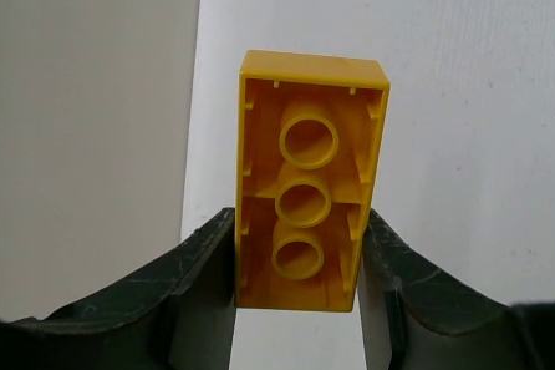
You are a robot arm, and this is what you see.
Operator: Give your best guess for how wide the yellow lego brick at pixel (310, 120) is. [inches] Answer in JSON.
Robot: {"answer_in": 1.2}
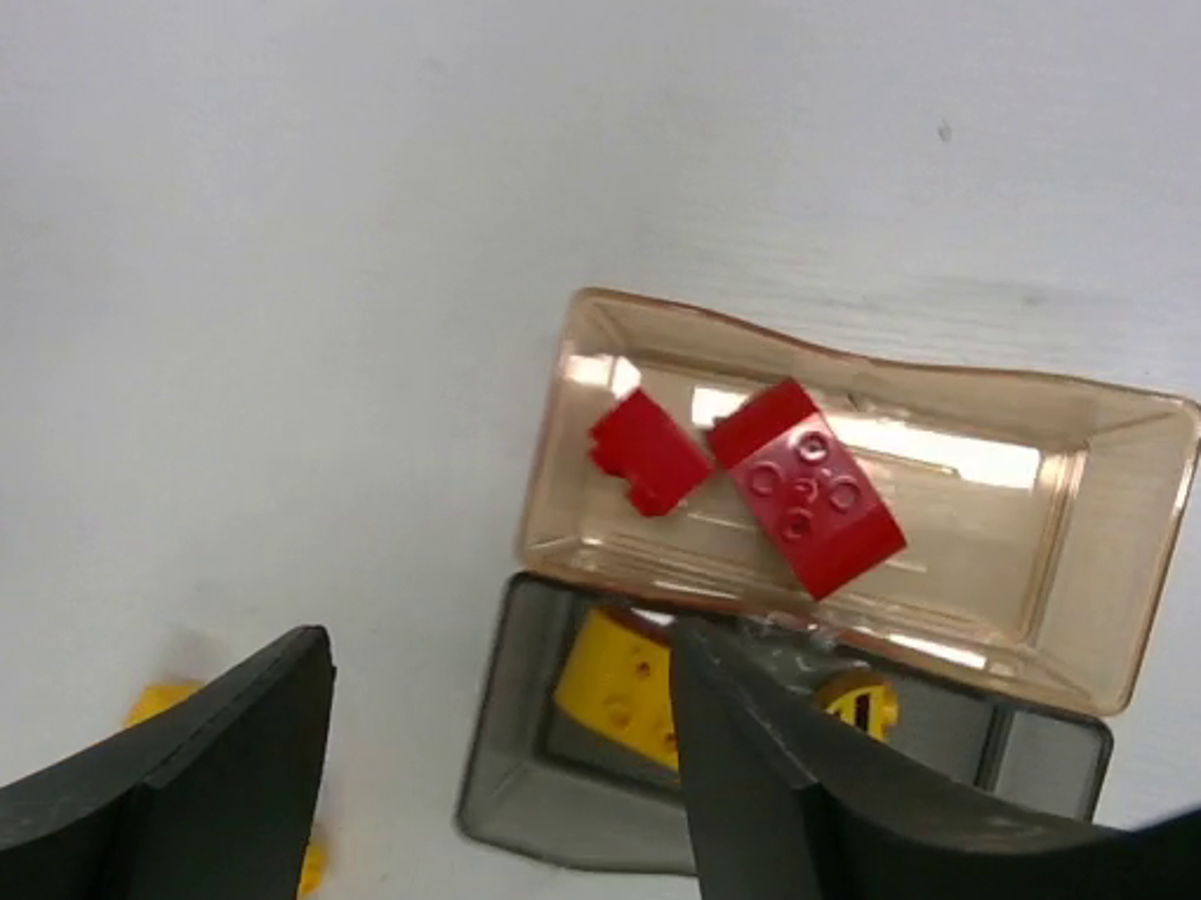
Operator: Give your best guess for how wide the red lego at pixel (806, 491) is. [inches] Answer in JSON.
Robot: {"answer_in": 1.2}
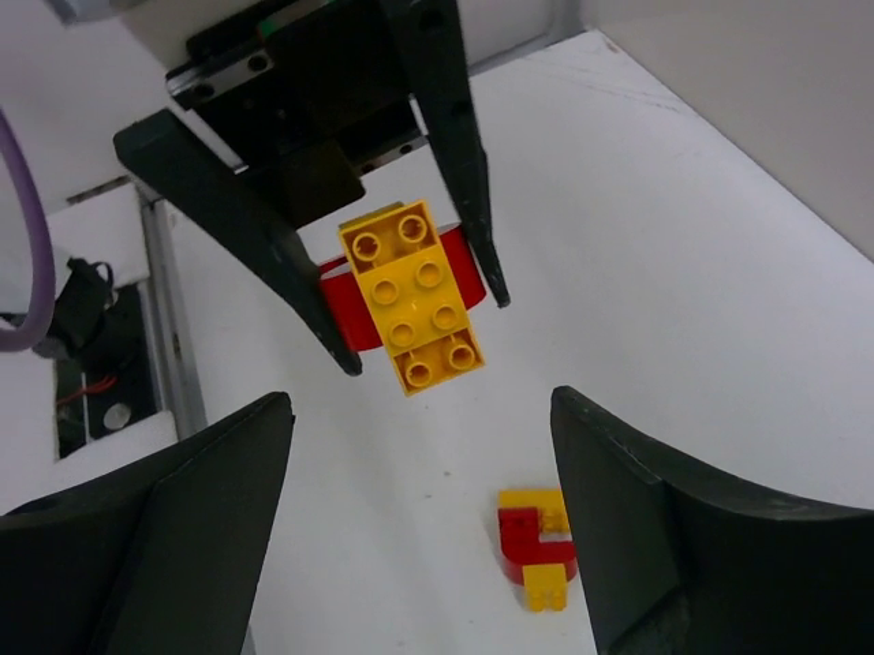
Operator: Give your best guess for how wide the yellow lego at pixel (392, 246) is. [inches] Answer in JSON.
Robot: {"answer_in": 1.2}
